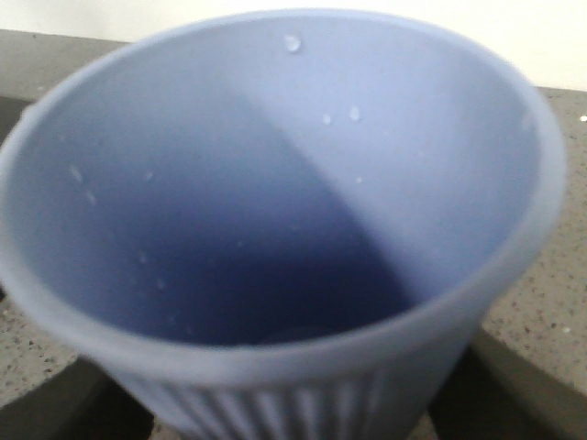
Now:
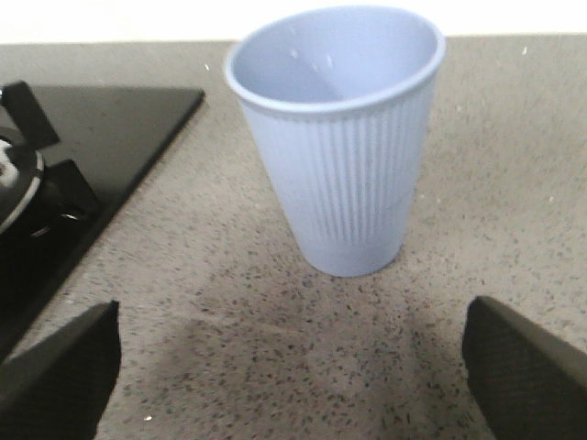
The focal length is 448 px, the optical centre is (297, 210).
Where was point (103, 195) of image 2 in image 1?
out of view
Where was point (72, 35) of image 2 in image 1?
[22, 20]
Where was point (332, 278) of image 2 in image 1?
out of view
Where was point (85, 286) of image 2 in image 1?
out of view
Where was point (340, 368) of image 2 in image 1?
out of view
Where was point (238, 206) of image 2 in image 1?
hidden
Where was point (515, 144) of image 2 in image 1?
[567, 272]
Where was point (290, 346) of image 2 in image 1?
out of view
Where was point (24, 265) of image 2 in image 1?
out of view
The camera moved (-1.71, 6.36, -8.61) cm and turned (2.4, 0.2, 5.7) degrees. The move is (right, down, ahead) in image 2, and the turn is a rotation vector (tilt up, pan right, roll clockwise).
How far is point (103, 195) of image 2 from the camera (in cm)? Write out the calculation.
Match in image 1: out of view, so can't triangulate
Depth by eye ≈ 29.0 cm
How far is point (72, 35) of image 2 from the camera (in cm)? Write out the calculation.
Match in image 1: (22, 20)
Lens distortion: small
With the camera's turn undone = (22, 20) rotated by (-2.4, -0.2, -5.7) degrees = (8, 69)
Shift in x = 8 - 72 = -64 px
Pixels from centre = 8 - 297 = -289 px
Depth = (focal length · move right - pixels from centre · move ahead) / shift = (448 · (-1.71) - (-289) · (-8.61)) / (-64) = (-766.08 - 2488.29) / (-64) = -3254.37 / (-64) = 50.8 cm
